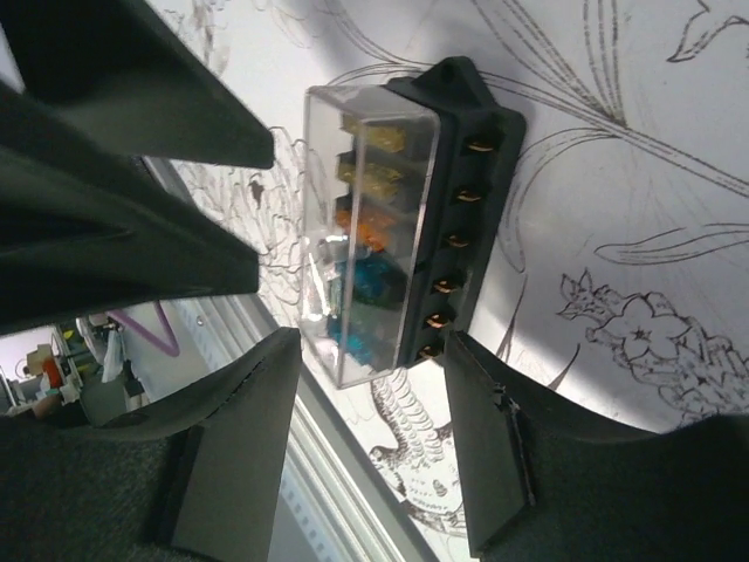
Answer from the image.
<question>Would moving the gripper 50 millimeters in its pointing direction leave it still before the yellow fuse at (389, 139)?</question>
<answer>nope</answer>
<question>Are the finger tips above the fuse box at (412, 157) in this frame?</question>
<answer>nope</answer>
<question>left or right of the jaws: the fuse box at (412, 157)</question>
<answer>right</answer>
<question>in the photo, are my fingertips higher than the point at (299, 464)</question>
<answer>yep</answer>
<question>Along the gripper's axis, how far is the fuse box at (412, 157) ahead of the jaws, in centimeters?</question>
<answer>2.6</answer>
